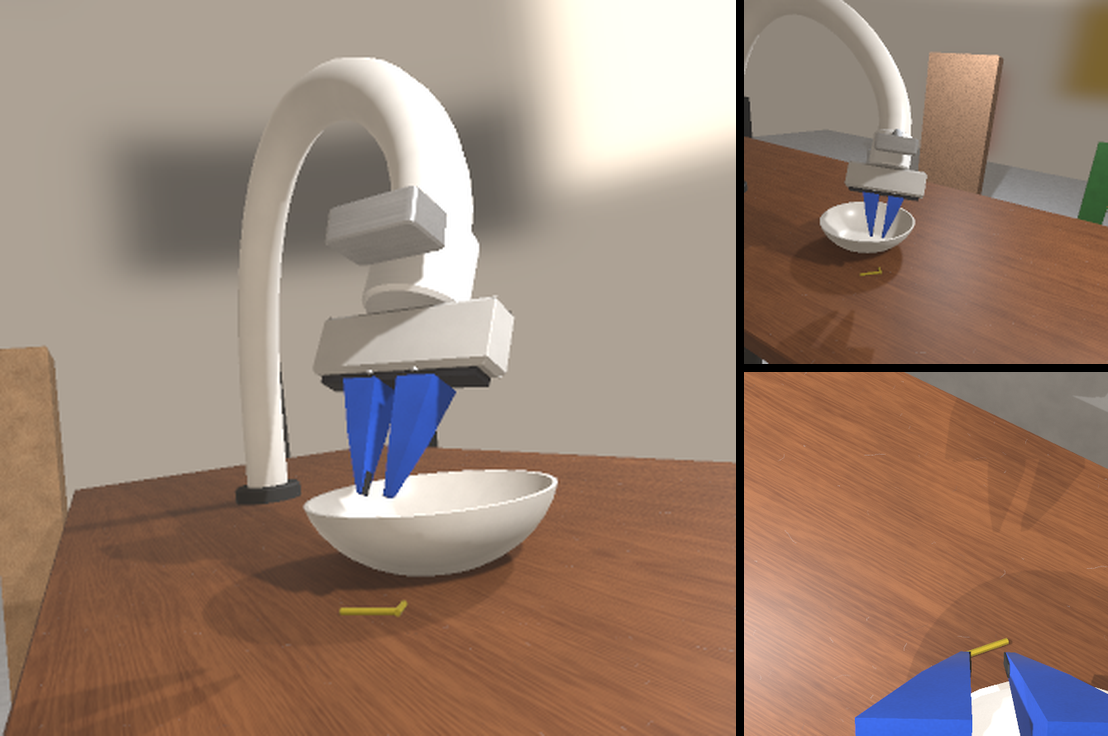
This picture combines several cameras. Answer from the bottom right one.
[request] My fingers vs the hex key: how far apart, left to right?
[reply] 6mm right.
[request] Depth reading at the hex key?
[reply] 201mm.
